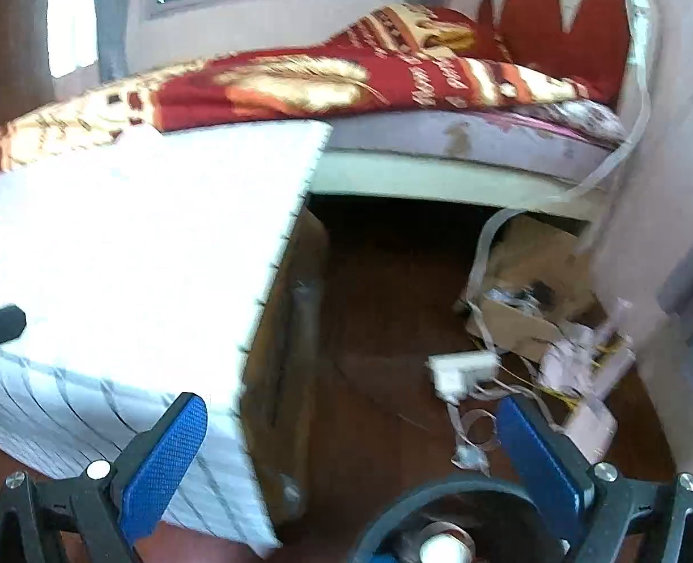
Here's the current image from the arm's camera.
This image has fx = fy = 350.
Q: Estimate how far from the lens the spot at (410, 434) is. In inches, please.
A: 23.5 inches
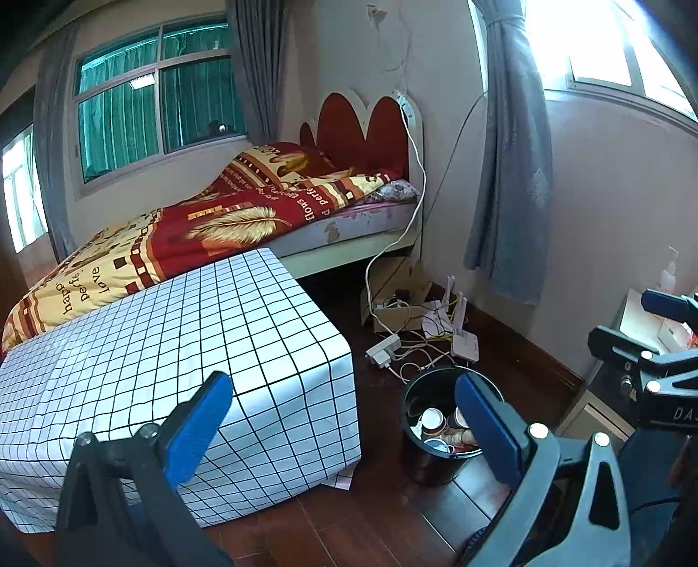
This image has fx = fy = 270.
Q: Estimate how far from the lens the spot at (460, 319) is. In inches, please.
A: 38.9 inches
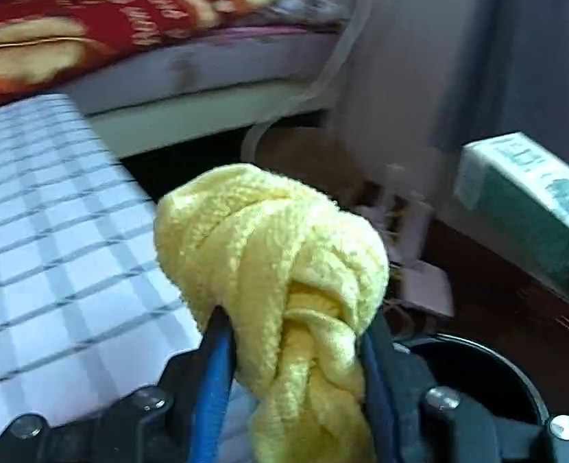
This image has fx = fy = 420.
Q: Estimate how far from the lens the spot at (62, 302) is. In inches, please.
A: 8.8 inches
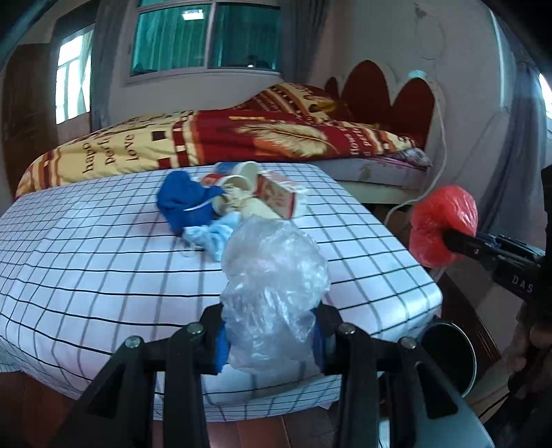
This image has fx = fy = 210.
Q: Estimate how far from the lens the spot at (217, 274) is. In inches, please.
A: 9.5 inches
